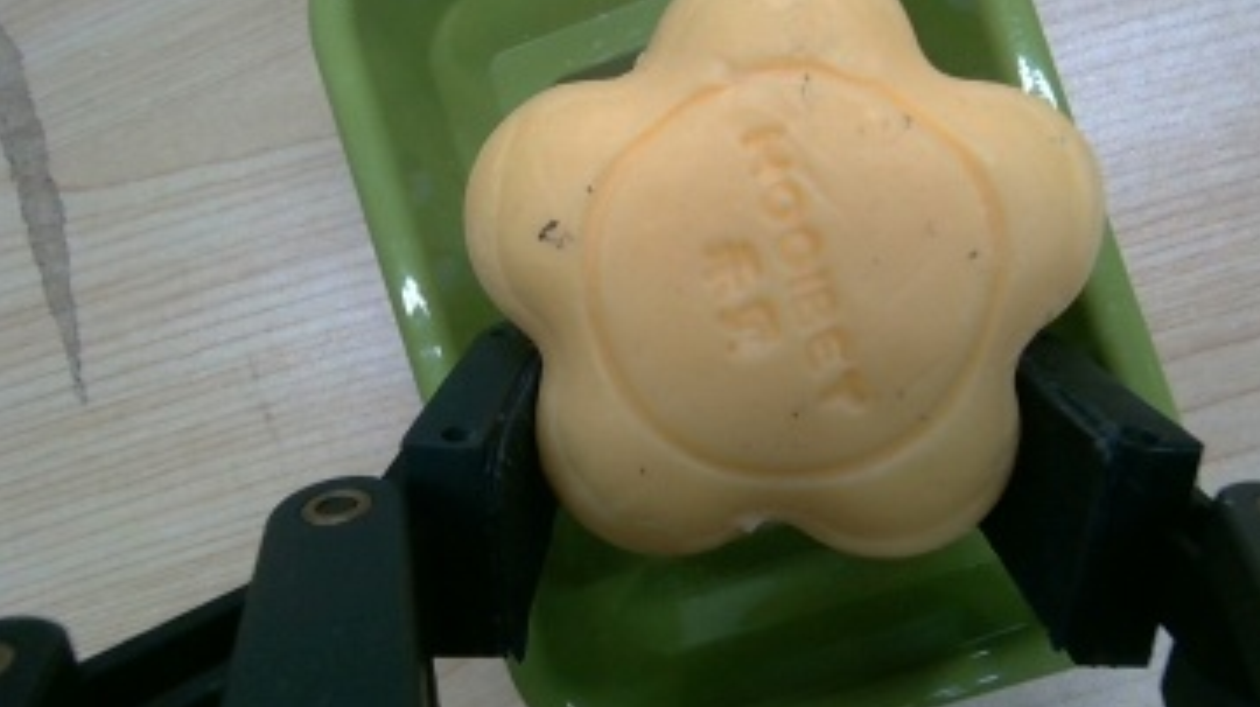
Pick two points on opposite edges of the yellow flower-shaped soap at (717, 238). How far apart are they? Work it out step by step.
Actual size ~ 5.8 cm
Edges: (535, 98), (1009, 463)
Size in pixels = sqrt((1009 - 535)**2 + (463 - 98)**2) = 598 px
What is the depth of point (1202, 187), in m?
0.127
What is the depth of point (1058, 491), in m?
0.074
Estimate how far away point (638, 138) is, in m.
0.067
